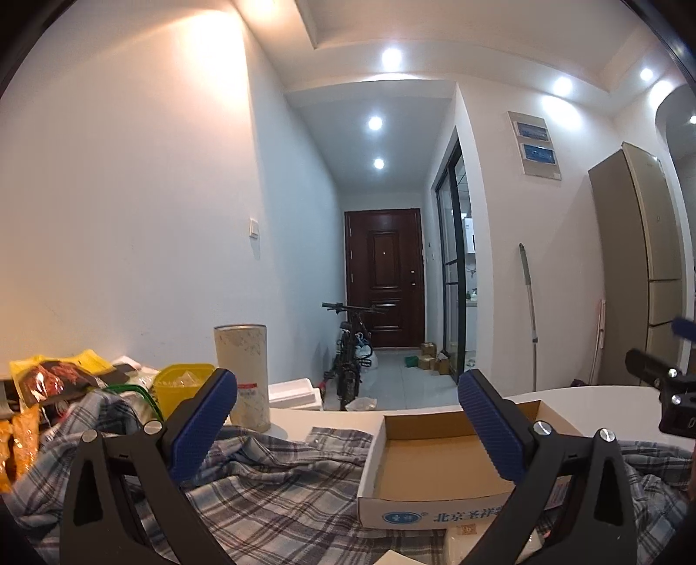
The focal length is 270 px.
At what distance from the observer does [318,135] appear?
7.590ft

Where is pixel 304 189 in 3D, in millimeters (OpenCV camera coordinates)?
(-373, -891, 2146)

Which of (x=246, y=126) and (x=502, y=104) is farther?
(x=502, y=104)

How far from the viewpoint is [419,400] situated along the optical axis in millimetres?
2163

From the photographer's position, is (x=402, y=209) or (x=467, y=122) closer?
(x=467, y=122)

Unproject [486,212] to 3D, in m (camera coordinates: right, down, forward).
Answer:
(0.810, -0.472, 1.364)

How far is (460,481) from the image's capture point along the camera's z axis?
0.216 metres

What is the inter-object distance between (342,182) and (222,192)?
9.563 feet

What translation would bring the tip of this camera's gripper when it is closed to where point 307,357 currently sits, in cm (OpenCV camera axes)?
(-33.3, 49.4, 203.1)

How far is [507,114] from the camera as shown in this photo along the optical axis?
128.4 cm

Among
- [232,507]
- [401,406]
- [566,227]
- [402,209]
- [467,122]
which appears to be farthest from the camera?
[402,209]

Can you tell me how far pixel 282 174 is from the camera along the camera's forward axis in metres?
1.657

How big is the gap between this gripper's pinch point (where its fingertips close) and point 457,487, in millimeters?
218

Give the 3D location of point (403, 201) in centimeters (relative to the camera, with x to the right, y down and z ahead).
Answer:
(88.1, -148.0, 404.5)

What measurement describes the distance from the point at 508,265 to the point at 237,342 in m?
1.466

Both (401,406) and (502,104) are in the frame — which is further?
(401,406)

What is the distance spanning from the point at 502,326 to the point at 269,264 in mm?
1385

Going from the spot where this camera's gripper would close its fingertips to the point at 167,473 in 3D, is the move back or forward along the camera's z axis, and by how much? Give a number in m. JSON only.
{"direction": "back", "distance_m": 0.086}

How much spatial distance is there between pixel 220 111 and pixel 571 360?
2.364 meters

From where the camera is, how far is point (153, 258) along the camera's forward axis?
640mm

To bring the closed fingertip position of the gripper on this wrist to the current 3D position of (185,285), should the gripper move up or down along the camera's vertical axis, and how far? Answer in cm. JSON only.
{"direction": "up", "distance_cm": 6.2}

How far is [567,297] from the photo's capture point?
1248 millimetres

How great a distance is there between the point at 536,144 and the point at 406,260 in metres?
2.899

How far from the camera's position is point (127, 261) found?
1.760ft

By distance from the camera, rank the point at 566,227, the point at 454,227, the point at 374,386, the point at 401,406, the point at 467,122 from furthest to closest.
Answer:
the point at 374,386 → the point at 454,227 → the point at 401,406 → the point at 467,122 → the point at 566,227

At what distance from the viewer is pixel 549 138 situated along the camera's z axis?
122.9cm

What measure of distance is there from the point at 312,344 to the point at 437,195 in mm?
2369
